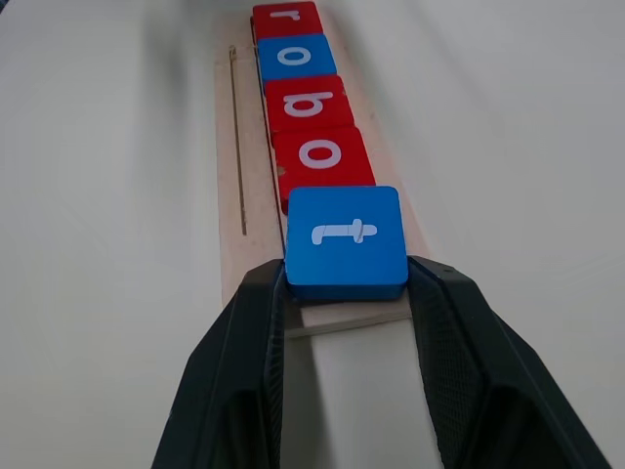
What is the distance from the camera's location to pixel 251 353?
6.3 cm

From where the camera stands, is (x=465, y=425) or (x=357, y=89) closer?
(x=465, y=425)

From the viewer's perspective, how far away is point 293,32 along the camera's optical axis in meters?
0.168

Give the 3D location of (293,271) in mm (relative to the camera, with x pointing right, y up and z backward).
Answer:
(-3, -9, -93)

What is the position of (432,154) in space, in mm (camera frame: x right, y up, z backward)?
(50, 32, -155)

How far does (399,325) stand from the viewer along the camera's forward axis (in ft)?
0.355

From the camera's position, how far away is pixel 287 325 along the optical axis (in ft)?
0.335

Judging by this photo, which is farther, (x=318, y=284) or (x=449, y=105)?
(x=449, y=105)

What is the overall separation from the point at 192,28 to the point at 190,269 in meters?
0.154

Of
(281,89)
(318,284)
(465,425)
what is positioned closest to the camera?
(465,425)

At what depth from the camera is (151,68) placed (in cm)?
19.1

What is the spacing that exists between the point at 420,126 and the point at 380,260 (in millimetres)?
93

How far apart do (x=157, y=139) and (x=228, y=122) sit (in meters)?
0.033

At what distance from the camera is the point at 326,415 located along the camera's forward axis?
0.098 m

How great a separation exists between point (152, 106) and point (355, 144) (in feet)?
0.335

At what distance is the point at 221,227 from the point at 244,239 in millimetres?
10

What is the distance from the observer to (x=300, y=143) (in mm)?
128

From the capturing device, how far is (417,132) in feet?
0.533

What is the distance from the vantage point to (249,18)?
7.58 inches

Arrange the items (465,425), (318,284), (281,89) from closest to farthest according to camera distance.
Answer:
(465,425), (318,284), (281,89)

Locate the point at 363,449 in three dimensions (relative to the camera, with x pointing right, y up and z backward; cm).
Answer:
(1.4, -5.3, -9.3)

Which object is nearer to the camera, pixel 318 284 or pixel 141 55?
pixel 318 284

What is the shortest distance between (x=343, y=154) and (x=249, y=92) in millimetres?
62
